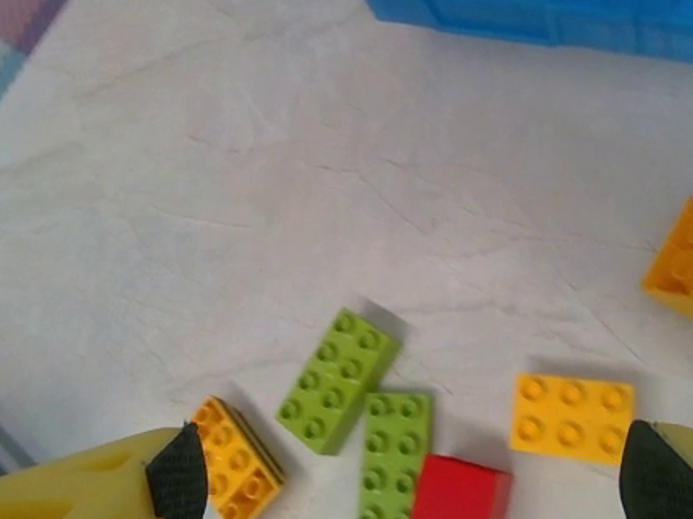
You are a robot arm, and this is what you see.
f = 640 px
Input: If I tell someone standing where the camera is to look right of the yellow brick located at 571,416 to find the orange brick located at 234,465, is that correct advice?
Output: No.
Input: Starting at the orange brick located at 234,465 in the picture, which horizontal direction leads toward the yellow brick located at 571,416, left or right?
Output: Right.
